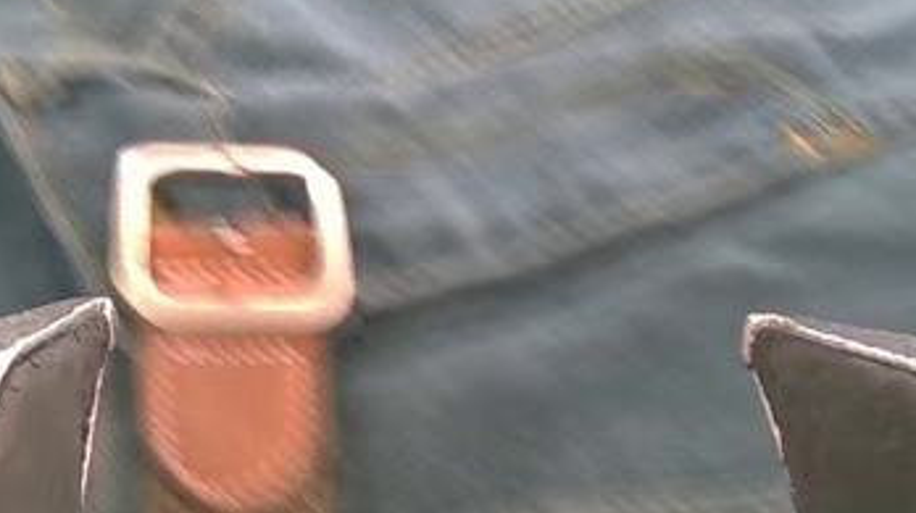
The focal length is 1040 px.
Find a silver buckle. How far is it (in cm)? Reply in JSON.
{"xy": [311, 311], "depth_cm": 19.6}
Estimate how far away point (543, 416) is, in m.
0.196
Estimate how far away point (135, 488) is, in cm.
18.0
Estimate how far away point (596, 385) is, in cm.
20.0
